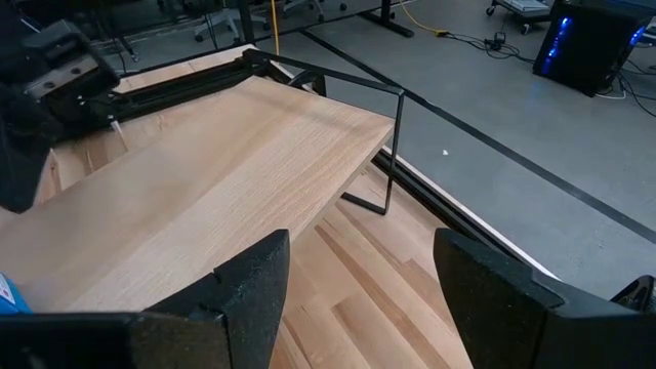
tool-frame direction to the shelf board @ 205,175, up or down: down
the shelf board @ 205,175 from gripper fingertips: 218 mm
